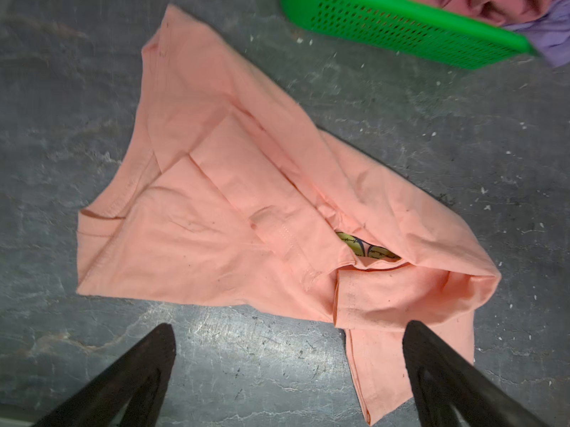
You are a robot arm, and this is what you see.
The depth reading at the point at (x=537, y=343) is 36.3 cm.
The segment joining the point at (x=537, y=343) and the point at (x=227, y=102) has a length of 55.1 cm.
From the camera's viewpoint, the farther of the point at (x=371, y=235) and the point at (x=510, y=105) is the point at (x=510, y=105).
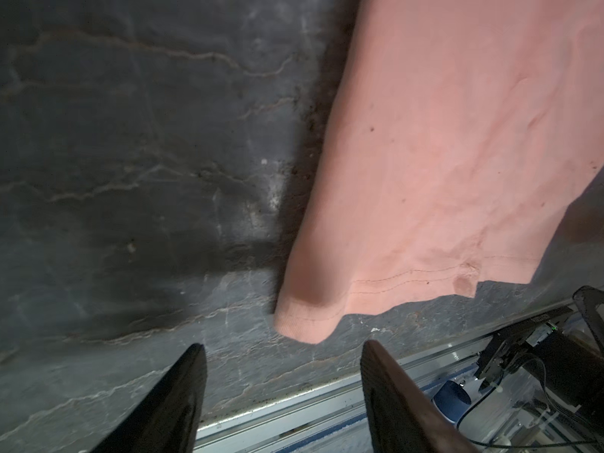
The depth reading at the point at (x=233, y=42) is 7.0 cm.
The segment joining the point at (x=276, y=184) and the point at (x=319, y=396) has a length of 15.6 cm.
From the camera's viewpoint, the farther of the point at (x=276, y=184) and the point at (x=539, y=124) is the point at (x=539, y=124).
